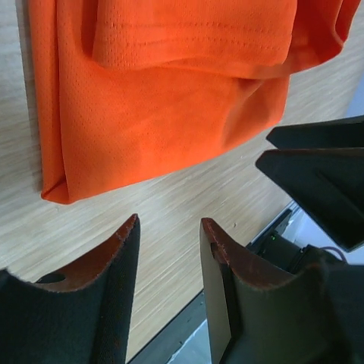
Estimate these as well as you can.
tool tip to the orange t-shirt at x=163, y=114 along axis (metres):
0.058
